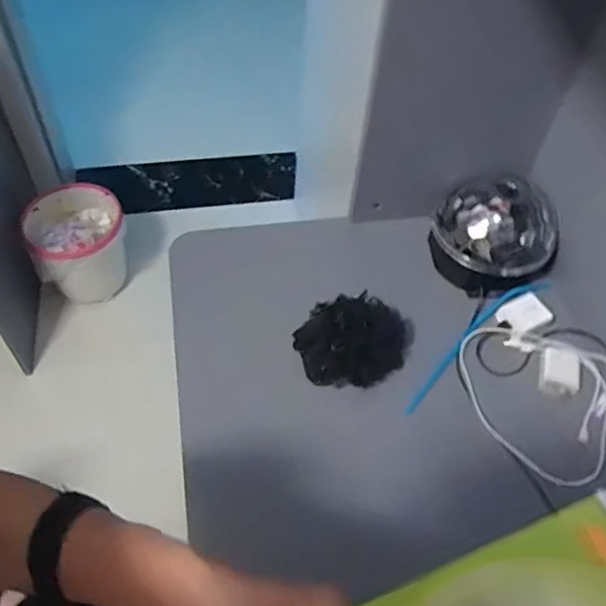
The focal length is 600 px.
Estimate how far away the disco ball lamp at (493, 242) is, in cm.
80.1
